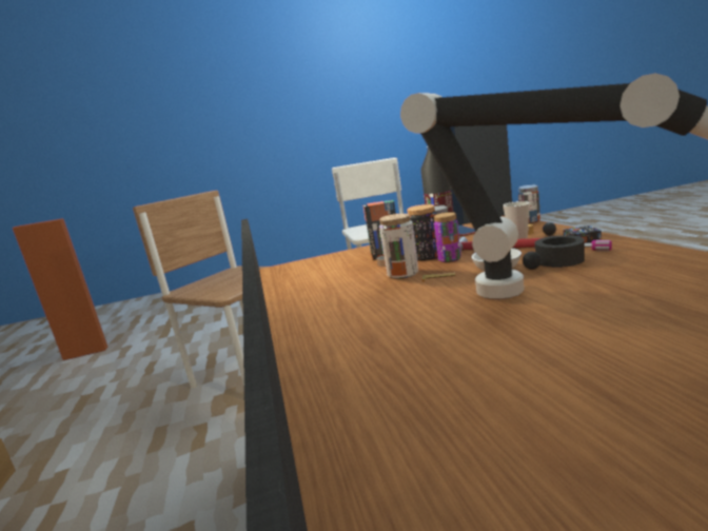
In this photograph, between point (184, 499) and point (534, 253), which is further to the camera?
point (184, 499)

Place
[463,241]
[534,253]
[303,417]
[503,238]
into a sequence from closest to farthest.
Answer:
1. [303,417]
2. [503,238]
3. [534,253]
4. [463,241]

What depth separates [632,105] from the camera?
0.61 meters

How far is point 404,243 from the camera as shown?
3.490 feet

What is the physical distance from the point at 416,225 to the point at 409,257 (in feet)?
0.47

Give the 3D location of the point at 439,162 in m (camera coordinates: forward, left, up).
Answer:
(0.854, -0.170, 0.202)

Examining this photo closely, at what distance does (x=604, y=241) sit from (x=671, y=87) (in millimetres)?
503

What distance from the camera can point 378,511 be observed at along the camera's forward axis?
0.41 meters

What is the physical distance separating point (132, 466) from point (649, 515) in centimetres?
169.8

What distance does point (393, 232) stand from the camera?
3.466 feet

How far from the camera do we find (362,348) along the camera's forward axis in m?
0.75

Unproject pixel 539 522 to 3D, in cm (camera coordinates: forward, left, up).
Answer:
(36.6, -16.0, -22.0)

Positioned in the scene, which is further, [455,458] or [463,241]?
[463,241]

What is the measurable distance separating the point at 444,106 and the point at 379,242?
0.54m

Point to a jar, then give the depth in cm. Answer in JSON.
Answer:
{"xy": [447, 237], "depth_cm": 113.1}

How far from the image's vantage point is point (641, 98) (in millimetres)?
604

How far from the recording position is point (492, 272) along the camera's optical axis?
2.820 feet

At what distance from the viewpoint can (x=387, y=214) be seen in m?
1.27
